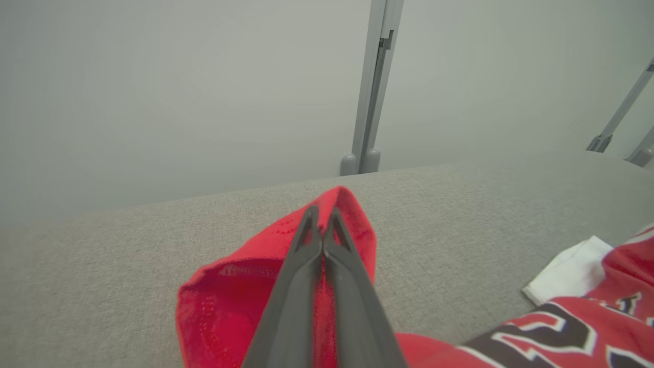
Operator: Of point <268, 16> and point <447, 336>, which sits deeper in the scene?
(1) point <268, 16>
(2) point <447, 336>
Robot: 1
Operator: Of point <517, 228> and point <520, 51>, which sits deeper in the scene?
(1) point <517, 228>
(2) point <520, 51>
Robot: 2
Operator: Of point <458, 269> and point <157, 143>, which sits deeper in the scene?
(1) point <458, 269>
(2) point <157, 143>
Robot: 2
